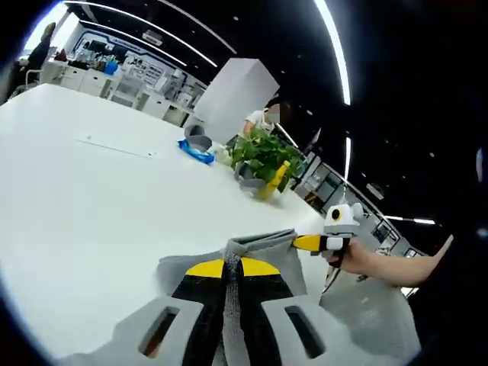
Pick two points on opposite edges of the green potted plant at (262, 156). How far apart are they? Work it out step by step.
Physical size ~ 34.3 cm
Edges: (236, 143), (296, 173)
Apparent size = sqrt((296 - 236)**2 + (173 - 143)**2) = 67 px
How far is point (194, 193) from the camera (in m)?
0.41
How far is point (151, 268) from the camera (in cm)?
16.6
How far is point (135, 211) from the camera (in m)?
0.23
